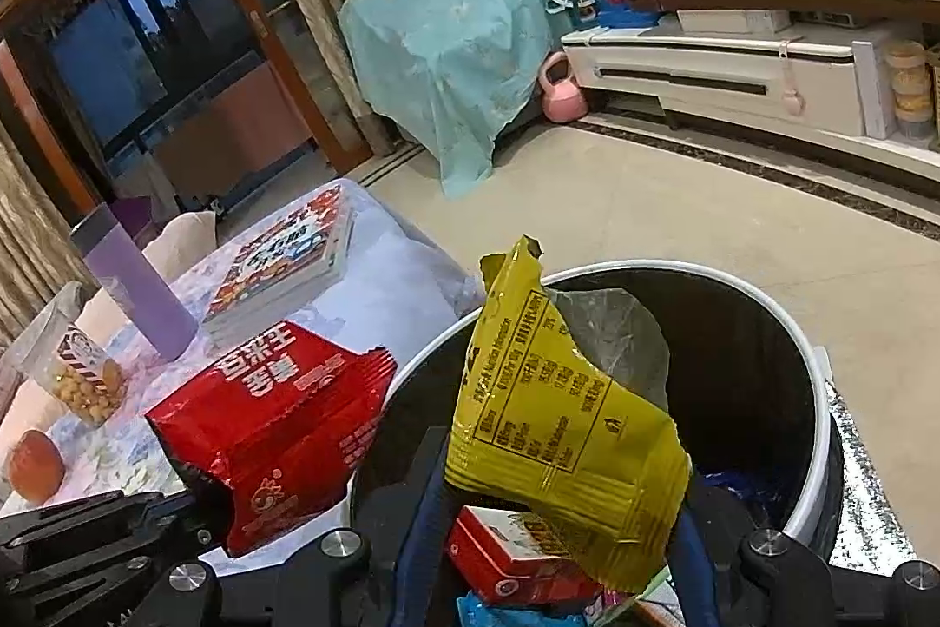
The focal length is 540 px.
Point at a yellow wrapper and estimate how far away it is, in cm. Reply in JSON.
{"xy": [544, 430], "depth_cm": 9.4}
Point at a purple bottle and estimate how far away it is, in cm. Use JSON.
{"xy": [105, 246], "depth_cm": 42.1}
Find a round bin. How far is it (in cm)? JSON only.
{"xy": [746, 387], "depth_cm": 24.0}
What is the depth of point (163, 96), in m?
2.946
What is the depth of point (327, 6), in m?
2.155
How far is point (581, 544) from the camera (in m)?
0.093
